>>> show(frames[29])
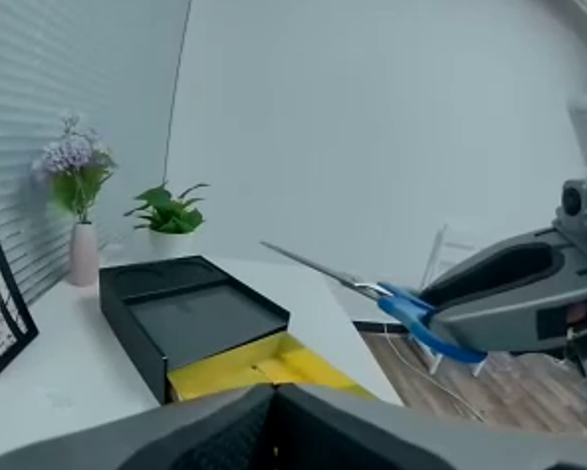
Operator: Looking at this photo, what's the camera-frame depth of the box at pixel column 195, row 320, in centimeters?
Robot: Close to 40.0 centimetres.
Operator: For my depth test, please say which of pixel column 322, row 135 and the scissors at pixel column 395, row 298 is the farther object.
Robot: Pixel column 322, row 135, by depth.
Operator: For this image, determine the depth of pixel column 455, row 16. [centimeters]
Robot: I'd say 158.5 centimetres.
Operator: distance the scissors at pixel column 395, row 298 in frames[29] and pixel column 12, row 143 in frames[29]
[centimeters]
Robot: Straight line: 56.2 centimetres.
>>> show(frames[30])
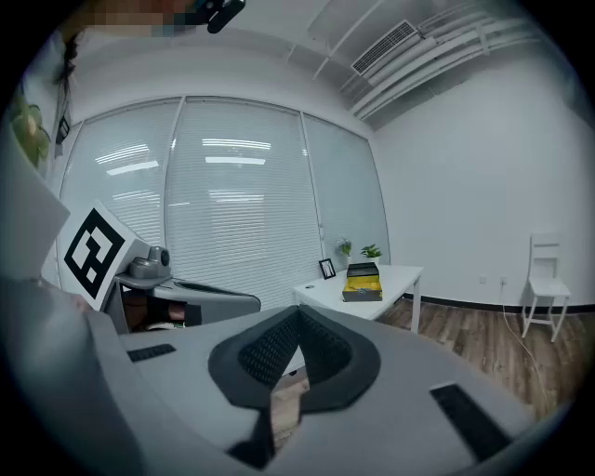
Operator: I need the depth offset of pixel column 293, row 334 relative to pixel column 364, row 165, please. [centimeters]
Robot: About -150.6 centimetres.
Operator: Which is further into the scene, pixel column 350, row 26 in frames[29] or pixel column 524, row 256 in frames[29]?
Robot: Farther: pixel column 350, row 26 in frames[29]
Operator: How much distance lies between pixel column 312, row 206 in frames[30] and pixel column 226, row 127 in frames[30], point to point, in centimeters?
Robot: It comes to 97.2 centimetres.
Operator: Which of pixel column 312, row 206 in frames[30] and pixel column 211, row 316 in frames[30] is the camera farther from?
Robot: Pixel column 312, row 206 in frames[30] sits farther back.
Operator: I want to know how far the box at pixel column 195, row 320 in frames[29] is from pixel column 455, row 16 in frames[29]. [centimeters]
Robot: 227.2 centimetres
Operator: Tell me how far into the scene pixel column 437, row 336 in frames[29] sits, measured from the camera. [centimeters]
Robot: Roughly 15.5 centimetres from the viewpoint.
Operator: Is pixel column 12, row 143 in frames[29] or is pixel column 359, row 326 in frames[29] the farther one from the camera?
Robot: Pixel column 359, row 326 in frames[29] is further.
